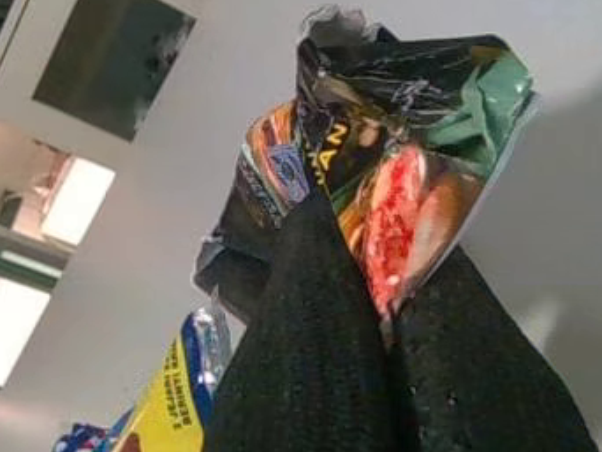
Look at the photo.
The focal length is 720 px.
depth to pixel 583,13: 15.8 cm
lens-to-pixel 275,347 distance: 6.7 cm
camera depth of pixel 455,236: 7.0 cm
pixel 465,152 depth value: 7.3 cm
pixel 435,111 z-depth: 8.1 cm
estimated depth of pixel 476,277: 7.0 cm
